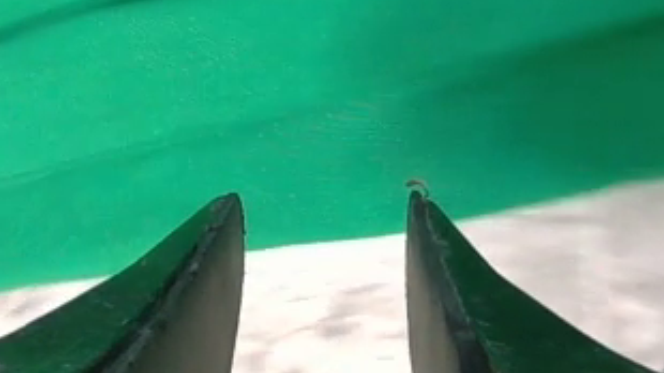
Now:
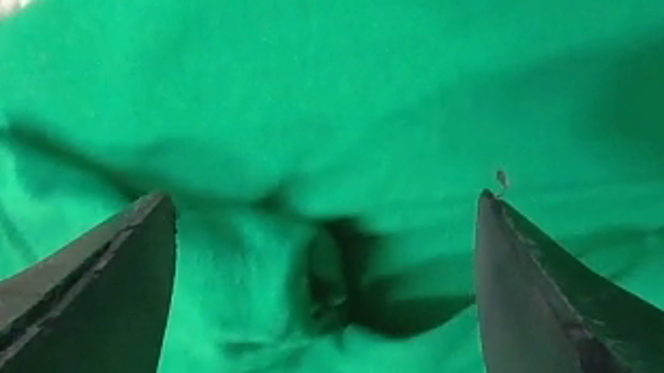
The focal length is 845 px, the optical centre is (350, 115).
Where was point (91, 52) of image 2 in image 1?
out of view
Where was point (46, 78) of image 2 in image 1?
out of view
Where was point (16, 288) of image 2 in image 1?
on the gripper
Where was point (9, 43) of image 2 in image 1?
out of view
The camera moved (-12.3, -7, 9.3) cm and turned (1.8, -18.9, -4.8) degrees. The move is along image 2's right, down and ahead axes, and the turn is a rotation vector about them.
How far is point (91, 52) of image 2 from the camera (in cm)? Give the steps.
In image 1: out of view, so can't triangulate
Depth ≈ 25.9 cm
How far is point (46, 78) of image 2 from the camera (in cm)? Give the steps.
In image 1: out of view, so can't triangulate
Depth ≈ 28.0 cm
